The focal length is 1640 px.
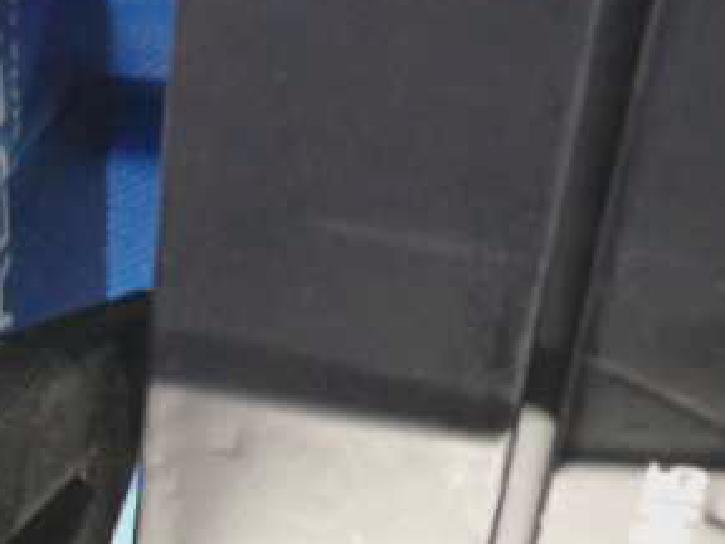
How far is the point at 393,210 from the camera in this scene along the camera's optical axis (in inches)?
4.76

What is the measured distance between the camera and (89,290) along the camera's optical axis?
228 millimetres

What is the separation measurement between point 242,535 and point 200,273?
25 mm

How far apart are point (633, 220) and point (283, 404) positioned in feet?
0.11

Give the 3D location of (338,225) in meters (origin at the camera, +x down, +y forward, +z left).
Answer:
(-0.003, 0.122, 0.002)

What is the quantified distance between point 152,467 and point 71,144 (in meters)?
0.08

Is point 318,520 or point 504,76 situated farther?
point 318,520

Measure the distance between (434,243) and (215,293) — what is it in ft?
0.06

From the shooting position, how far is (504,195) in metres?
0.12

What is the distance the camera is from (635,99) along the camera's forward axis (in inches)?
4.49

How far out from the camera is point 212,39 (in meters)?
0.12

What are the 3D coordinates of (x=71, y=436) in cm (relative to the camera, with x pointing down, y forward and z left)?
(1.4, 13.8, 2.4)

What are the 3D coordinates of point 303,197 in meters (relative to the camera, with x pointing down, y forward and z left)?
(-0.005, 0.122, 0.004)

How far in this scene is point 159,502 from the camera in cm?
13.9

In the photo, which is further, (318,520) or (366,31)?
(318,520)

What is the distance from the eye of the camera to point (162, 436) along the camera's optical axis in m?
0.14

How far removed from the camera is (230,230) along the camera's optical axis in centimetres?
12.4

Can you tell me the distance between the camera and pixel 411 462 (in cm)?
13.2
